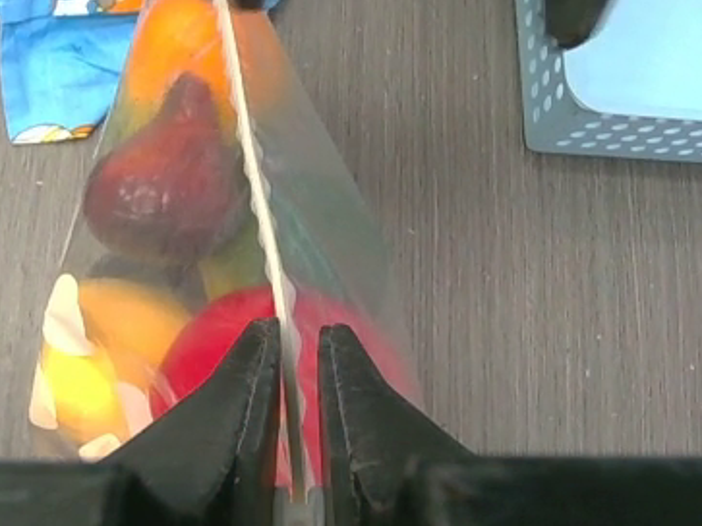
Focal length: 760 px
Range to the spot at pixel (337, 53)? Answer in cm.
43.2
Distance of the spot at pixel (697, 130) from the lens? Answer in cm.
39.8
depth of the spot at pixel (646, 128)
Answer in cm.
39.4
Judge whether the spot at pixel (403, 10) lies more than 25 centimetres away from the camera.
yes
Estimate the distance from the camera to the spot at pixel (617, 182). Answer in cm.
45.3
How far from the spot at pixel (681, 95) is the spot at pixel (424, 360)? Answer in cm.
23.4
Depth estimate for the spot at pixel (424, 360), please. Answer in cm.
40.7
